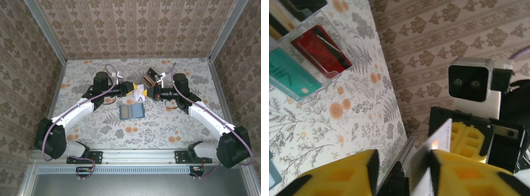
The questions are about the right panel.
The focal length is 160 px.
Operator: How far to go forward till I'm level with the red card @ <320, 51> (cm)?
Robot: 20.6 centimeters
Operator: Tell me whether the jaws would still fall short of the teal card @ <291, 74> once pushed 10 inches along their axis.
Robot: no
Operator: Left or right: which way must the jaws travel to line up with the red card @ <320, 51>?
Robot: left
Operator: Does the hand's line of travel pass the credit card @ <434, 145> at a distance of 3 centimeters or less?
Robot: yes
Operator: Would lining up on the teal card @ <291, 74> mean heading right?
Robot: no
